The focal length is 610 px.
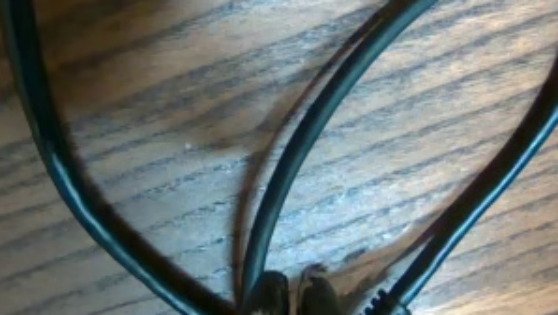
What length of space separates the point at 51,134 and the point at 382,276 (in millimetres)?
75

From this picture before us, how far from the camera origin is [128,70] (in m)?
0.10

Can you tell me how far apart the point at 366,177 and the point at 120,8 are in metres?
0.06

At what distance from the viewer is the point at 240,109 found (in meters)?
0.11

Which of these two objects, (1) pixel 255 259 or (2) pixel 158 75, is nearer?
(2) pixel 158 75

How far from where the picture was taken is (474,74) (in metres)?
0.12

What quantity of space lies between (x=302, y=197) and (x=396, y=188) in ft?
0.06

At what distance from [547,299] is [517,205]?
32mm

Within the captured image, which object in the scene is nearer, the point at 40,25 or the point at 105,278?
the point at 40,25

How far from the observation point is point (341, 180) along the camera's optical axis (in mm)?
121

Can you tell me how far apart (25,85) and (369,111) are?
0.199 ft

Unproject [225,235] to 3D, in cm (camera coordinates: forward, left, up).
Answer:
(12.3, 1.0, -1.5)

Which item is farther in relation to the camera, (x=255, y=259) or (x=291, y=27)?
(x=255, y=259)

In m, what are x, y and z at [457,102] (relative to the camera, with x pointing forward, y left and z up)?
(0.117, -0.035, 0.011)

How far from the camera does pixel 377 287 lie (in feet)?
0.45

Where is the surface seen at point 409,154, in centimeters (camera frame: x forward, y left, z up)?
(12.1, -2.6, 0.1)

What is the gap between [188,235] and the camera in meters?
0.12

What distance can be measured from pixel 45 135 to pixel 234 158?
0.108 ft

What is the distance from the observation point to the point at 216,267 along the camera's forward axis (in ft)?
0.41

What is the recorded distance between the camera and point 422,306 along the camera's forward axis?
0.14 m

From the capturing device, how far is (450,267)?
0.14 metres
